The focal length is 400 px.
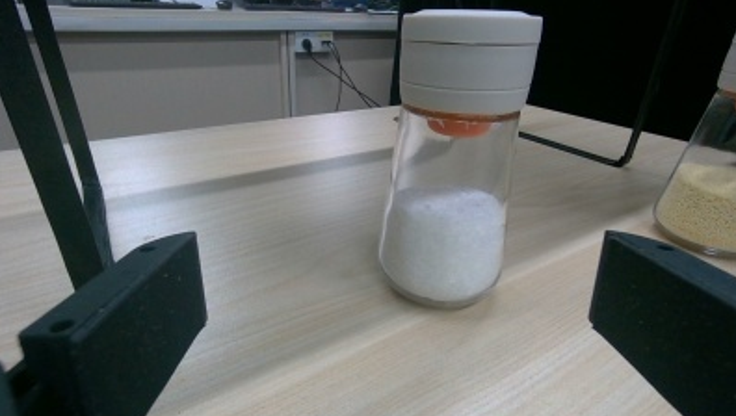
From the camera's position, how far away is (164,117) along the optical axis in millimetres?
1536

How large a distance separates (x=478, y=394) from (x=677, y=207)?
0.226 metres

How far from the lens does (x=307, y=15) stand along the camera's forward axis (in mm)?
1638

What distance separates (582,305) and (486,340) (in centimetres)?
6.8

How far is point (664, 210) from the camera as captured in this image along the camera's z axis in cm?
30.1

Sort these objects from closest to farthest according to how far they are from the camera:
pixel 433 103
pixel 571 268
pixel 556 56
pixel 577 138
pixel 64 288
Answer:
pixel 433 103 → pixel 64 288 → pixel 571 268 → pixel 577 138 → pixel 556 56

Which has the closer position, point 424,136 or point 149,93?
point 424,136

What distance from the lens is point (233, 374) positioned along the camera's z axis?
0.169 meters

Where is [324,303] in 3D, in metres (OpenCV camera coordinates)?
(-0.023, 0.051, 0.214)

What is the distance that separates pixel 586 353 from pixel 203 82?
1.642m

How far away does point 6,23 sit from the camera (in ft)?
0.411

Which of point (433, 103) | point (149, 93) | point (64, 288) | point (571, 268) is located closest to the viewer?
point (433, 103)

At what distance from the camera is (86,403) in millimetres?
54

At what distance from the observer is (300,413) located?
154 millimetres

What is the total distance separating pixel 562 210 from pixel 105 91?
1.589 metres

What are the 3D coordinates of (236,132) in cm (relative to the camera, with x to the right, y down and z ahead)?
(-16.2, -9.3, 49.6)

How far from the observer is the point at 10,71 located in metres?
0.129

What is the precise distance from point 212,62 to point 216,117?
0.213 metres

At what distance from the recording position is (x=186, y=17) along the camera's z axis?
1.420 metres

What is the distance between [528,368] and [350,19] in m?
1.763

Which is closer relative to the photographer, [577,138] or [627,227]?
[627,227]

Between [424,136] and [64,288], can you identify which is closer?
[424,136]

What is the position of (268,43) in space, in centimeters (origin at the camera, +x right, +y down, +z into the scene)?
(-39.6, -65.4, 160.3)
